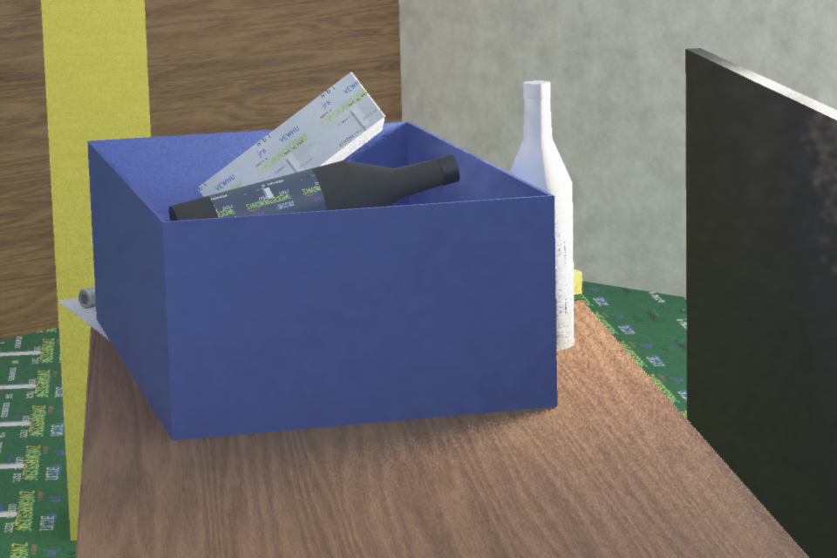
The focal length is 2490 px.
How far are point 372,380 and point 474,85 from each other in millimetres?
4060

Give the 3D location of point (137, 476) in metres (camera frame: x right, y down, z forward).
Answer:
(-0.265, 0.186, 2.349)

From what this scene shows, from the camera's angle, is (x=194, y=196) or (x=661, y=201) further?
(x=661, y=201)

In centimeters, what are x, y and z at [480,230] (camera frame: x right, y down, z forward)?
(6.3, -4.9, 250.9)

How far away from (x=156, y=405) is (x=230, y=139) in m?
0.560

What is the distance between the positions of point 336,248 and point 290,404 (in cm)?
16.4

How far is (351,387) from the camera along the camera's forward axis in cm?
250.6

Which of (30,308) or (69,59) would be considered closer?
(69,59)

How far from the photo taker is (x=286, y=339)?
2.480 m

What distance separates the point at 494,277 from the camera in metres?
2.522

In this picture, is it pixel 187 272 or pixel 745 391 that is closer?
pixel 187 272

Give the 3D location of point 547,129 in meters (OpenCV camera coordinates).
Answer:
(0.144, -0.168, 2.791)

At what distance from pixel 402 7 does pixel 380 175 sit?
4.129m

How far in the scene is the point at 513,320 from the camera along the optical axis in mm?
2536

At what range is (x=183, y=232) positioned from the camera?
2.433 m

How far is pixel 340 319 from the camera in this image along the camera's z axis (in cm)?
249.0

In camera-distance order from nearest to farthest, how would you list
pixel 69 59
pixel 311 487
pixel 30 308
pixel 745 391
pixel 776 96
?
pixel 311 487 < pixel 776 96 < pixel 745 391 < pixel 69 59 < pixel 30 308

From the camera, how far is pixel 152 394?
2.592 meters

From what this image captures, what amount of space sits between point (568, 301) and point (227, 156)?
19.34 inches

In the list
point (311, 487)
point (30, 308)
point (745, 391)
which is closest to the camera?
point (311, 487)

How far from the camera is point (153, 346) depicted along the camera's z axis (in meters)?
2.552

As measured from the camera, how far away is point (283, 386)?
2488mm

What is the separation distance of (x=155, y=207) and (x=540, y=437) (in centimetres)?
76.5
